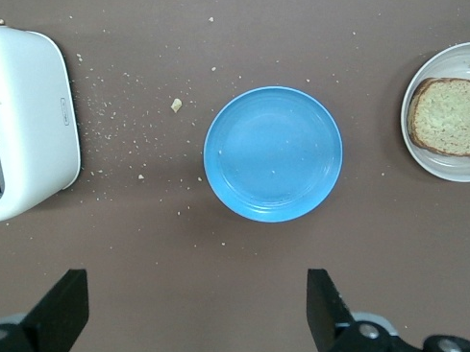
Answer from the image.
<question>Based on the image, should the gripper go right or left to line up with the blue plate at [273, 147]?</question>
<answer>right</answer>
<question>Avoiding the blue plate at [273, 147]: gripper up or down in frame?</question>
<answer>down</answer>
